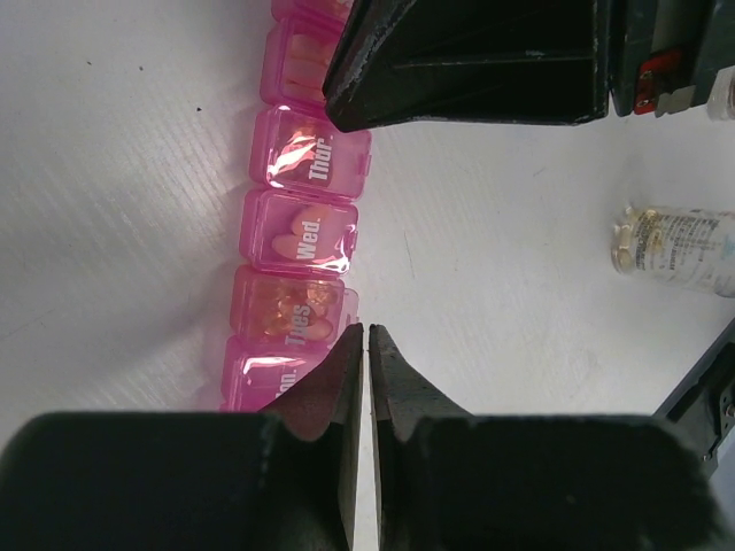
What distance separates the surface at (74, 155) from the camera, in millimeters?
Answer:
about 141 mm
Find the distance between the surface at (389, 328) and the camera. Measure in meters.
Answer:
about 0.221 m
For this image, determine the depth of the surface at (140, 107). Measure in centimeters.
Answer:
about 14.7 cm
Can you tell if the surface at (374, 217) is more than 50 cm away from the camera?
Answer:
no
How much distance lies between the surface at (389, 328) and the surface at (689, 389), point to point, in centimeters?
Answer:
about 37.4 cm
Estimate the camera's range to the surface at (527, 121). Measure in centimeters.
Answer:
about 12.3 cm
